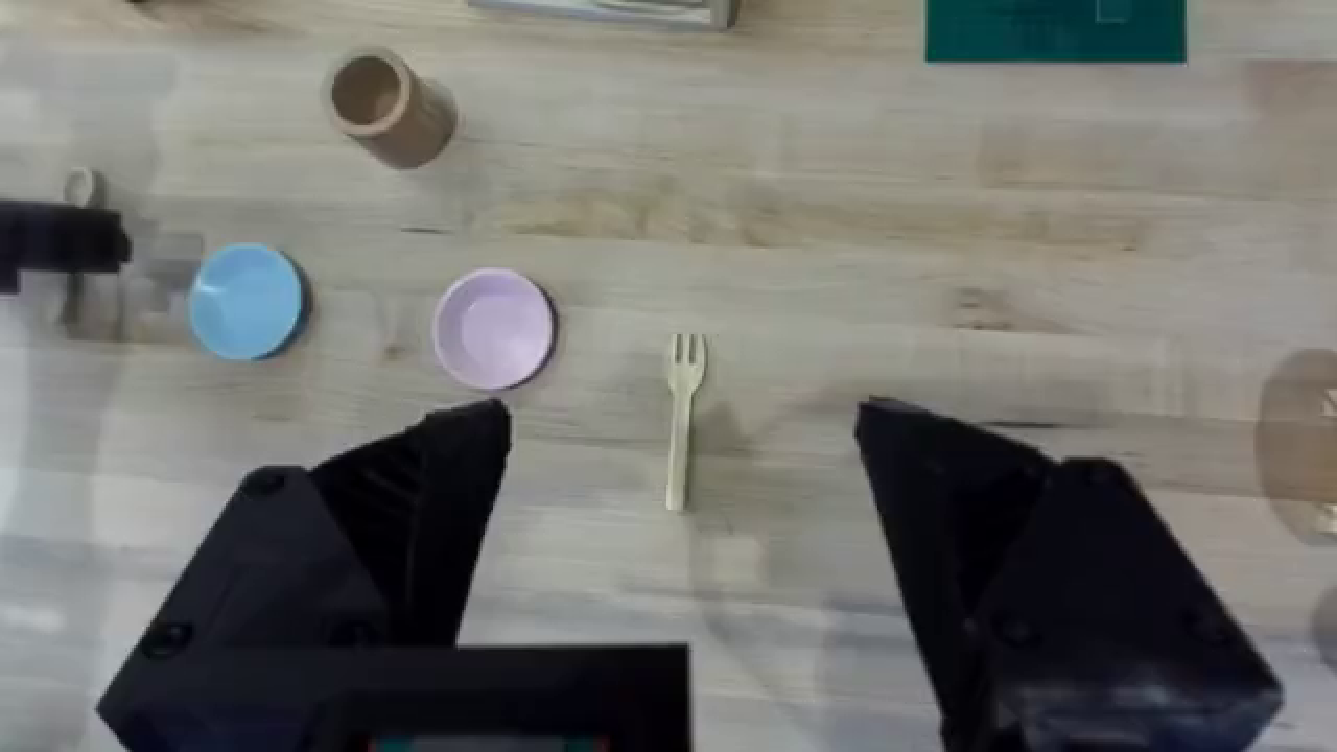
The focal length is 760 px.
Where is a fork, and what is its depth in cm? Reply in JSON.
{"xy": [684, 368], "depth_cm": 49.2}
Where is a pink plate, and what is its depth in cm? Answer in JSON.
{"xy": [494, 324], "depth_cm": 50.2}
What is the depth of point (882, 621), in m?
0.467
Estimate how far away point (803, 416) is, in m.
0.483
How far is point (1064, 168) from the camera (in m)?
0.484
